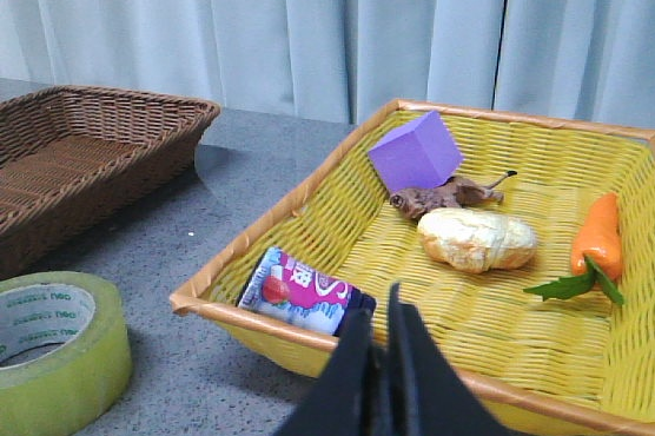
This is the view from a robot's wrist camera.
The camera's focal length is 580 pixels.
Compare the depth of the purple block and the bread roll; which is closer to the camera?
A: the bread roll B: the purple block
A: the bread roll
Give me the longest visible dimension of the bread roll.
A: 22.3 centimeters B: 6.1 centimeters C: 14.5 centimeters D: 9.4 centimeters
D: 9.4 centimeters
Which is the more faraway one, the pink packet or the carrot?
A: the pink packet B: the carrot
B: the carrot
How far is the bread roll at (476,239) located from the carrot at (597,235)?
A: 96.1 centimeters B: 21.3 centimeters C: 10.0 centimeters D: 45.2 centimeters
C: 10.0 centimeters
